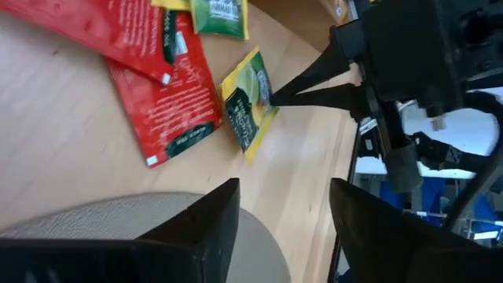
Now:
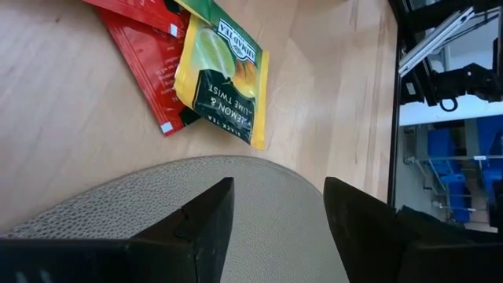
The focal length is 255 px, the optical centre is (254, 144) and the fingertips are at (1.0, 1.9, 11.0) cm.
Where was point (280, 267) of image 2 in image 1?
out of view
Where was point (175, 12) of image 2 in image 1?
[171, 63]
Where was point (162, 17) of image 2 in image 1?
[158, 67]
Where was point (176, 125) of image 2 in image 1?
[161, 158]
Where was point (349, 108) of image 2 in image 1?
[313, 155]
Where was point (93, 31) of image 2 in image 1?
[91, 68]
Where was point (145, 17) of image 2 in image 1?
[143, 66]
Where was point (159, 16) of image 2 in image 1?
[156, 66]
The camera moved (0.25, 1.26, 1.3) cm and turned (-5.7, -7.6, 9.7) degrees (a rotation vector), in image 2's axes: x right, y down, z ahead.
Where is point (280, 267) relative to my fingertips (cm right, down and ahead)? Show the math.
In image 1: out of view, so can't triangulate
Estimated depth: about 18.1 cm
Right of the camera = (x - centre x) * depth / focal length = (280 - 254) * 18.1 / 255 = 1.8 cm
Down from the camera = (y - centre y) * depth / focal length = (267 - 144) * 18.1 / 255 = 8.7 cm
Offset = (right, down, depth) - fingertips = (1.8, 8.7, 18.1) - (1.0, 1.9, 11.0) = (0.8, 6.8, 7.1) cm
Between the fingers? no
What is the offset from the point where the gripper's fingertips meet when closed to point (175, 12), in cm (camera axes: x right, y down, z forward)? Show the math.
In image 1: (171, 63)
Lens distortion: small
Corrected for the turn = (171, 63) rotated by (5.7, 7.6, -9.7) degrees = (190, 50)
Disparity in y = 50 - 12 = 38 px
Pixels from centre = 50 - 144 = -94 px
Depth = (focal length * move down - pixels from centre * move ahead) / disparity = (255 * 1.26 - (-94) * 1.3) / 38 = (321.3 - (-122.2)) / 38 = 443.5 / 38 = 11.7 cm
Right of the camera = (x - centre x) * depth / focal length = (175 - 254) * 11.7 / 255 = -3.6 cm
Down from the camera = (y - centre y) * depth / focal length = (12 - 144) * 11.7 / 255 = -6.1 cm
Offset = (right, down, depth) - fingertips = (-3.6, -6.1, 11.7) - (1.0, 1.9, 11.0) = (-4.6, -8.0, 0.7) cm
Between the fingers? no
